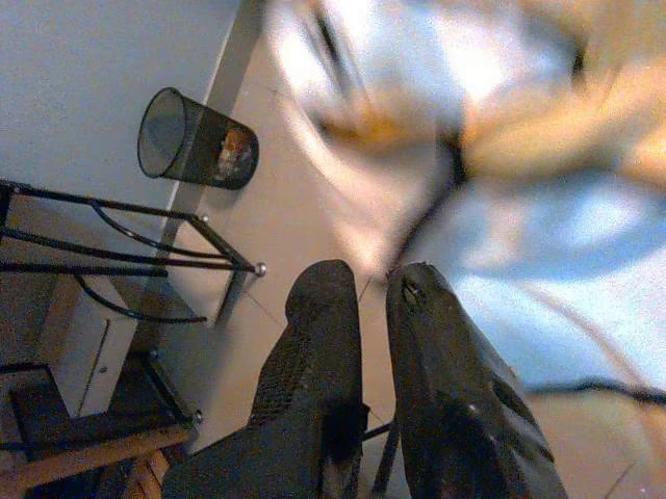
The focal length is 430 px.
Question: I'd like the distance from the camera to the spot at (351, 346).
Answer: 0.068 meters

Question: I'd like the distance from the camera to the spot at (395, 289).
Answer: 0.083 meters

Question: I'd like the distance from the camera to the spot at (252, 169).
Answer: 1.085 meters

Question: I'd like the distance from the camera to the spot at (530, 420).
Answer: 0.063 meters

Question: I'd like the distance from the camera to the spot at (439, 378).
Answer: 0.062 meters

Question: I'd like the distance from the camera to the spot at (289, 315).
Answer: 0.080 meters

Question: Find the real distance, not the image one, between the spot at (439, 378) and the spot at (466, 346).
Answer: 0.007 meters

